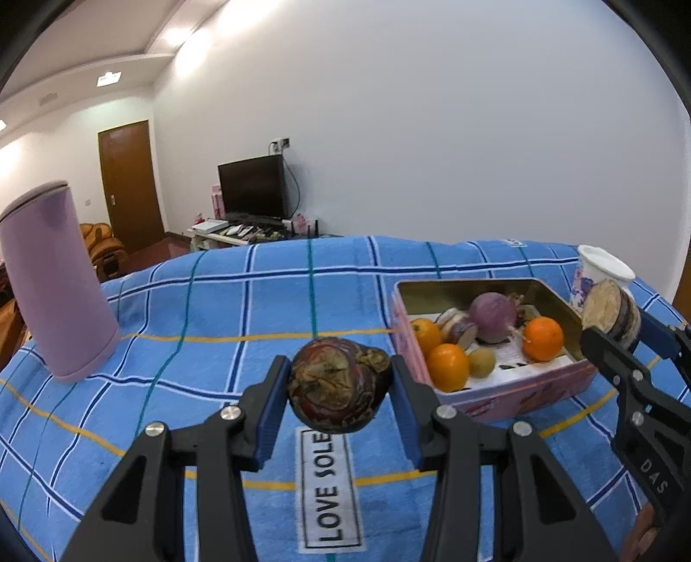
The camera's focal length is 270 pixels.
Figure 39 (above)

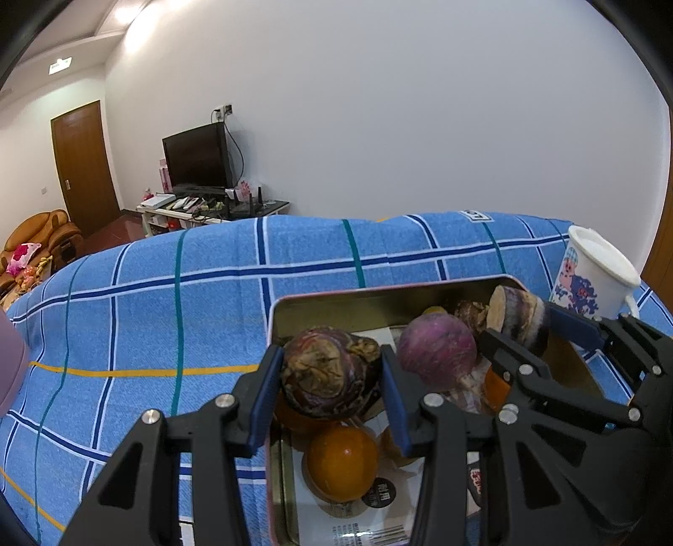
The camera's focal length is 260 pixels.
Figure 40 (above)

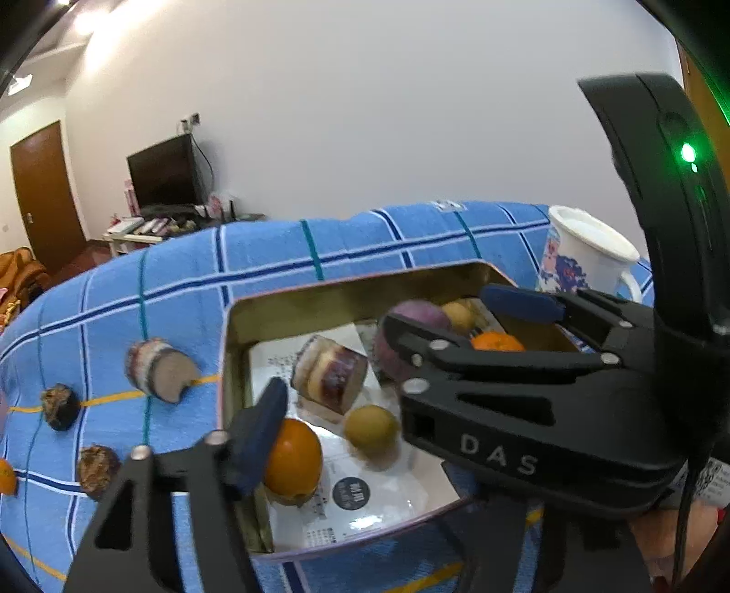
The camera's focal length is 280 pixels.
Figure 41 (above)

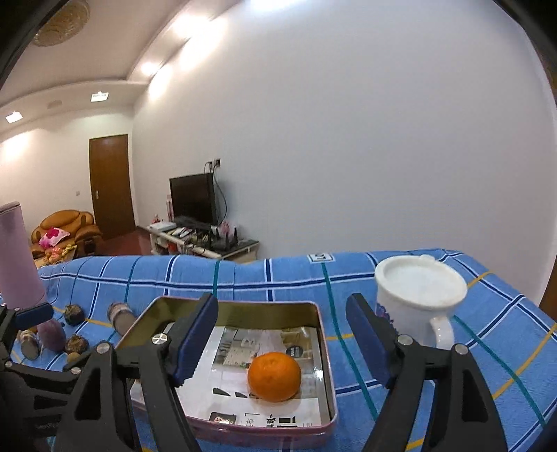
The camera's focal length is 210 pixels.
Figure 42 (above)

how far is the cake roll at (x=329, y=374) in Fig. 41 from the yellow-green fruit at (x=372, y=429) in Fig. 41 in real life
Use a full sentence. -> The direct distance between the yellow-green fruit at (x=372, y=429) in Fig. 41 and the cake roll at (x=329, y=374) in Fig. 41 works out to 3.6 cm.
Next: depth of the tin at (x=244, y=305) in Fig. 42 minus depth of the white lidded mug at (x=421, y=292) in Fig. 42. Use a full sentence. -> The extra depth of the tin at (x=244, y=305) in Fig. 42 over the white lidded mug at (x=421, y=292) in Fig. 42 is 8.0 cm.
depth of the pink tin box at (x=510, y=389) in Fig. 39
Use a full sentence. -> Along the camera's viewing axis, the pink tin box at (x=510, y=389) in Fig. 39 is 14.6 cm out.
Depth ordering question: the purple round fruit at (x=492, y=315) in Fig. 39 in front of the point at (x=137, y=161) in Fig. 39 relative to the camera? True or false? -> True.
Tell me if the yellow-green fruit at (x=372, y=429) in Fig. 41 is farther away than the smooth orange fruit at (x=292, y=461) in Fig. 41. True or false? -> True.
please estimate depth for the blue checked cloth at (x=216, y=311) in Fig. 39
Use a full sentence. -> The camera is separated from the blue checked cloth at (x=216, y=311) in Fig. 39 by 29.1 cm.
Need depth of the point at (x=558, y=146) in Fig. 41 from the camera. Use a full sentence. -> Along the camera's viewing axis, the point at (x=558, y=146) in Fig. 41 is 71.8 cm out.
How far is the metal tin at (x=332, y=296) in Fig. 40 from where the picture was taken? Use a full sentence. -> The camera sees the metal tin at (x=332, y=296) in Fig. 40 at a depth of 17.1 cm.
